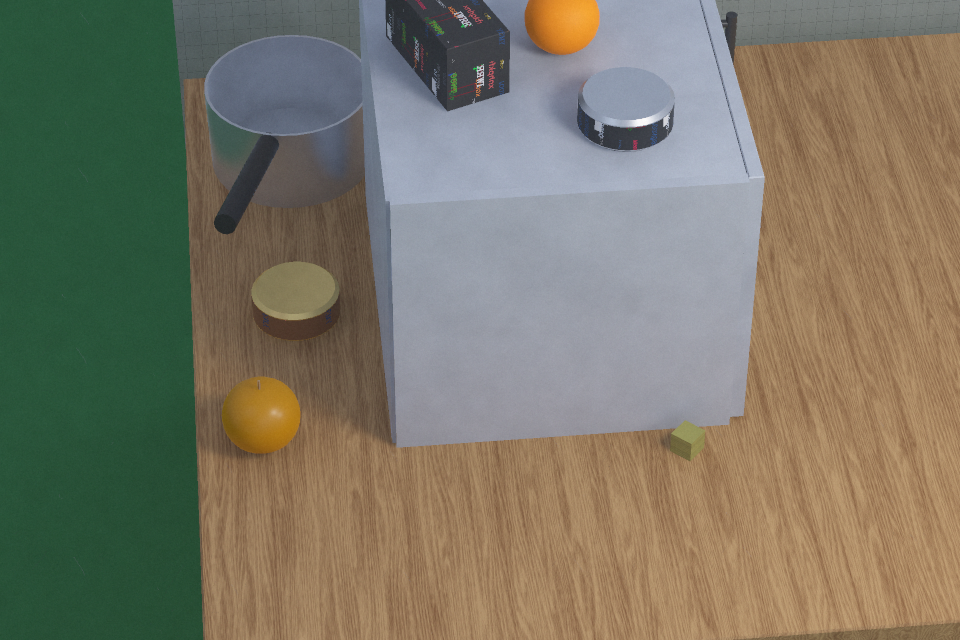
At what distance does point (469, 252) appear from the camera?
95.14 inches

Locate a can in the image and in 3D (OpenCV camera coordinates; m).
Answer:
[625,109], at (0.127, -0.183, 2.415)

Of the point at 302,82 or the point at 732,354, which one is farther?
the point at 302,82

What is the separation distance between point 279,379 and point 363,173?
31.3 cm

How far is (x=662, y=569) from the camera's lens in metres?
2.452

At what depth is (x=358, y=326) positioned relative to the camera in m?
2.691

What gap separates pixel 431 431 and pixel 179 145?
1.457 meters

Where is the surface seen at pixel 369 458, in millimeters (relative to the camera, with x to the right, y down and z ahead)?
(-102, 128, 2555)

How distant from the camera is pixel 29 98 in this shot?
4000 millimetres

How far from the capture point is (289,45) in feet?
9.483

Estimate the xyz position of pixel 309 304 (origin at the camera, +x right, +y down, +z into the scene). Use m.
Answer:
(-0.164, -0.015, 2.662)

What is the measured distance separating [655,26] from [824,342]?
0.355 m

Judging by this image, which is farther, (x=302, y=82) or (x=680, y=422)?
(x=302, y=82)

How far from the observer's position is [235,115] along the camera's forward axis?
9.560 ft

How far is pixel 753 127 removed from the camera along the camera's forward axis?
115.14 inches

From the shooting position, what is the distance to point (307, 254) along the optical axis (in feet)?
9.090

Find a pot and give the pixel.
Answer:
(284, 103)

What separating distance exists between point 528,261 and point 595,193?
9.2 cm

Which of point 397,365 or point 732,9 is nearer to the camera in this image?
point 397,365
